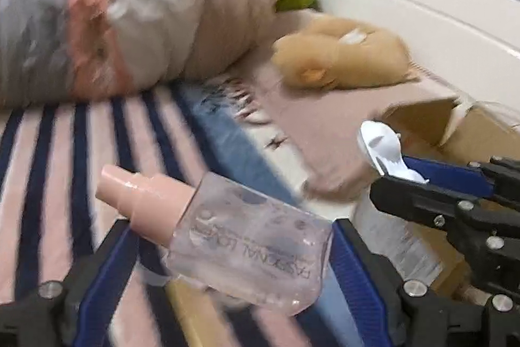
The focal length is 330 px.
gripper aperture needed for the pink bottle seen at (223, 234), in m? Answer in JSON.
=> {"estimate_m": 0.036}
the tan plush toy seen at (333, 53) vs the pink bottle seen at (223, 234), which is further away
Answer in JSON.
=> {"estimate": "tan plush toy"}
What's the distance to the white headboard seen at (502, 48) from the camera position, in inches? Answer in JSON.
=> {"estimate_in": 20.2}
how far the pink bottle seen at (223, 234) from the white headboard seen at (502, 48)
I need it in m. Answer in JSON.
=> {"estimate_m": 0.751}
